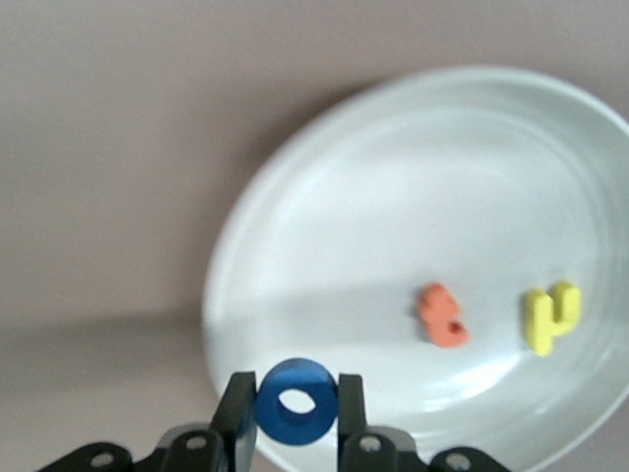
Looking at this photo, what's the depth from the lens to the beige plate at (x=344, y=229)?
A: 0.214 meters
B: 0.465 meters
A: 0.214 meters
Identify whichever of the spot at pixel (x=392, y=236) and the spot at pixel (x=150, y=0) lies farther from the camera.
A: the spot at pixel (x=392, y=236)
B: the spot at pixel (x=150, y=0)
A: the spot at pixel (x=392, y=236)
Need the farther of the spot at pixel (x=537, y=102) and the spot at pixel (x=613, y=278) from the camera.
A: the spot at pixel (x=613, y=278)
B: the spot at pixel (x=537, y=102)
A: the spot at pixel (x=613, y=278)
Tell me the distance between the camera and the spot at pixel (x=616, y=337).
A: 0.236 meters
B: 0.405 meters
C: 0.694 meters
A: 0.236 meters
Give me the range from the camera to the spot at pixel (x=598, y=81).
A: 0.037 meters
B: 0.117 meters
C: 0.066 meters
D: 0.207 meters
D: 0.207 meters
